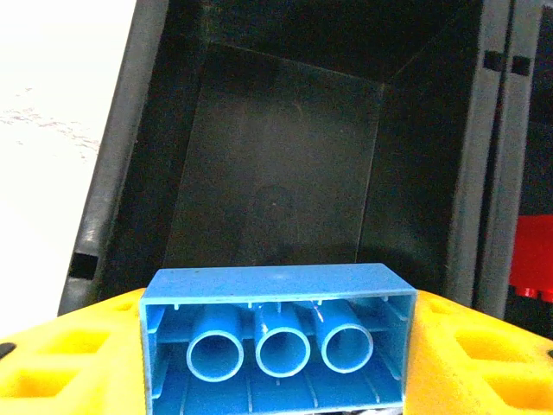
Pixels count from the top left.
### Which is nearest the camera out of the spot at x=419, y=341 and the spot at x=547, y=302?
the spot at x=419, y=341

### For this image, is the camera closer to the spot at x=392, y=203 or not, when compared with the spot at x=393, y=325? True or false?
false

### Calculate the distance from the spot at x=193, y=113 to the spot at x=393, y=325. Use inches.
approximately 5.3 in

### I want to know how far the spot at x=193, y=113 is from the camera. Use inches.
approximately 6.7 in

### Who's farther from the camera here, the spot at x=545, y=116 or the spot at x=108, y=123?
the spot at x=545, y=116

